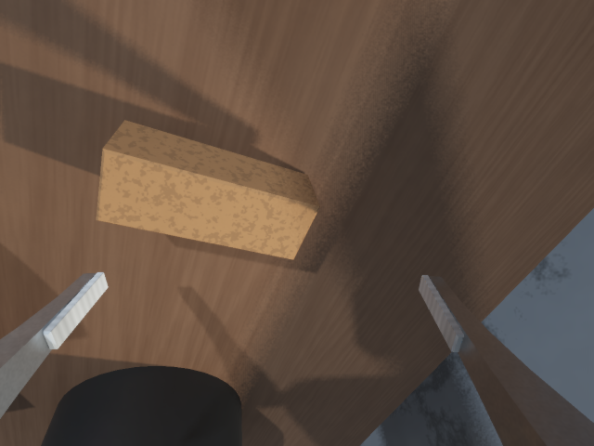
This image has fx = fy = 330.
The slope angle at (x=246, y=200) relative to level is 0 deg.
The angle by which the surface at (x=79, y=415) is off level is 90 deg.
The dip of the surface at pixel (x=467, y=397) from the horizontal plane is 90 deg.
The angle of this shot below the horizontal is 53 deg.
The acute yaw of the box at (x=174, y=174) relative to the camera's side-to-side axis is 22 deg.
